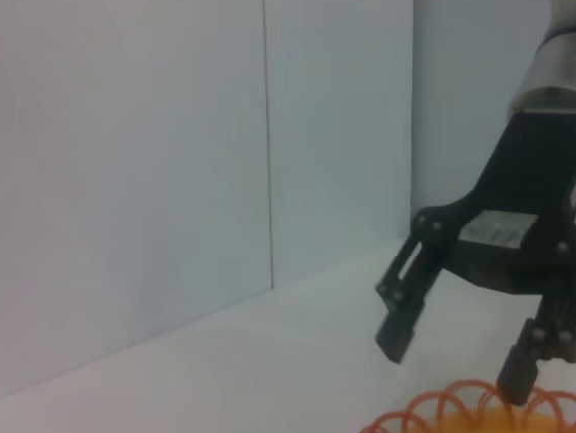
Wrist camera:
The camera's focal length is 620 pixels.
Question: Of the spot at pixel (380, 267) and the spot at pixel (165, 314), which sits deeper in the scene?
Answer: spot at pixel (380, 267)

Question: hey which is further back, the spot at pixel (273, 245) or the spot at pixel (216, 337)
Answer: spot at pixel (273, 245)

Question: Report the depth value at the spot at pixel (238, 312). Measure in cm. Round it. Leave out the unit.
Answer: 70

